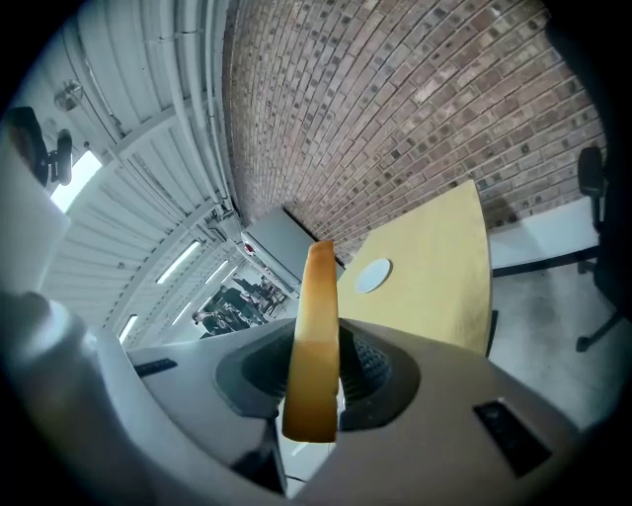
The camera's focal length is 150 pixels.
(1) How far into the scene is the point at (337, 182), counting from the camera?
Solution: 42.2 inches
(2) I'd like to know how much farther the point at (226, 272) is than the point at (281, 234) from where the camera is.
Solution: 128.4 inches
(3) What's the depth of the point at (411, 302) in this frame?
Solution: 11.8 inches
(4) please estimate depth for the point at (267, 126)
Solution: 39.9 inches
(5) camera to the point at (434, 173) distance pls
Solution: 23.5 inches
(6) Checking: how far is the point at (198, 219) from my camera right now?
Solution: 100.6 inches
